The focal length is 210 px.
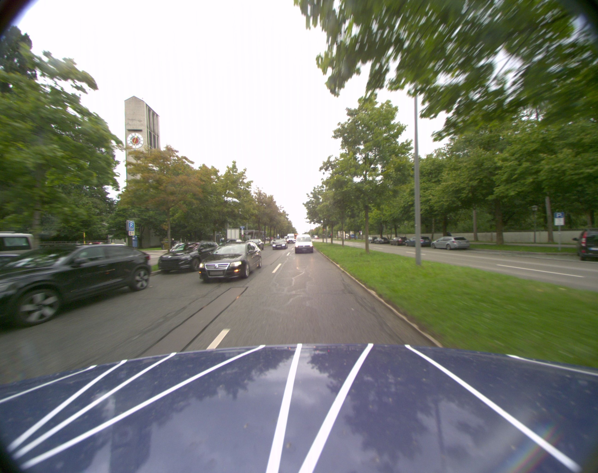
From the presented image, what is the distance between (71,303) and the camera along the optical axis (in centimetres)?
485

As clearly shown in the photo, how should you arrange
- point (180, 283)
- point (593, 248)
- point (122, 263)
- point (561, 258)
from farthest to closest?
point (561, 258) > point (593, 248) > point (180, 283) > point (122, 263)

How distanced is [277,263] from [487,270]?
10.8m

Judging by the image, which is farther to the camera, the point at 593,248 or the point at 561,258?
the point at 561,258

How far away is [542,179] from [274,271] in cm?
1989

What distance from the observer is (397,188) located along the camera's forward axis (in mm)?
12944

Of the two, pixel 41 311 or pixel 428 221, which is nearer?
pixel 41 311

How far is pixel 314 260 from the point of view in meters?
15.0

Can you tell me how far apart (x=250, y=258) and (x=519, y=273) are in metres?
11.6

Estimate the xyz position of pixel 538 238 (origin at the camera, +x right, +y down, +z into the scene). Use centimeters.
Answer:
(3137, -8, 2760)

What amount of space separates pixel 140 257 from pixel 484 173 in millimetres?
26993

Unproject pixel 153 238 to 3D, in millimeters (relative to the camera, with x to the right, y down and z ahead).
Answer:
(-35351, -203, 50757)

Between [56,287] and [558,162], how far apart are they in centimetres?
2375

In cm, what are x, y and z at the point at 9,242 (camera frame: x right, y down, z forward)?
(-1579, 22, 1142)

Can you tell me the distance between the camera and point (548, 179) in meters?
13.5

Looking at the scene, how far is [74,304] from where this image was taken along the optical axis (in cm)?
493

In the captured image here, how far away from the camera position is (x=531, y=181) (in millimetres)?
14951

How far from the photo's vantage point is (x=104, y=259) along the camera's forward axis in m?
5.86

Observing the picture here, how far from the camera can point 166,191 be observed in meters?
13.0

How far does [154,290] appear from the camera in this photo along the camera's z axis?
7577mm

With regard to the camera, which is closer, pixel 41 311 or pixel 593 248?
pixel 41 311

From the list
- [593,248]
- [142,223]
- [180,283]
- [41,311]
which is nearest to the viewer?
[41,311]

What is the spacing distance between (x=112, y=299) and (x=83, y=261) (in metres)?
1.61
